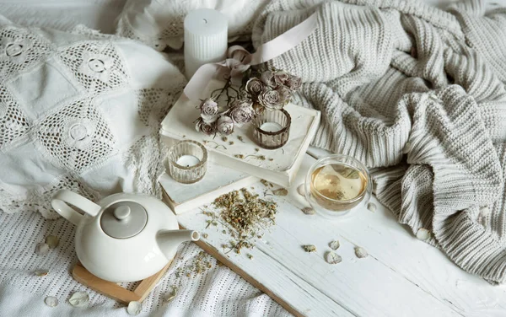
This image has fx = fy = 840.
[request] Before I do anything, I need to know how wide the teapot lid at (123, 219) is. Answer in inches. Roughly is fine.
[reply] 3 in.
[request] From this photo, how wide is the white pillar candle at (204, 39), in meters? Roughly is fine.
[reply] 0.07 m.
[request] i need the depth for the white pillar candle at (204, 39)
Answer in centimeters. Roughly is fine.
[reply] 146 cm.
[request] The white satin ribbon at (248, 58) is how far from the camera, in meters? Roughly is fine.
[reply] 1.50 m.
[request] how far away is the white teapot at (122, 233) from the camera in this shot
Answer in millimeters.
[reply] 1254 mm.
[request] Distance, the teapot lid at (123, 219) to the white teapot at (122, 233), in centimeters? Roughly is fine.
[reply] 2 cm.
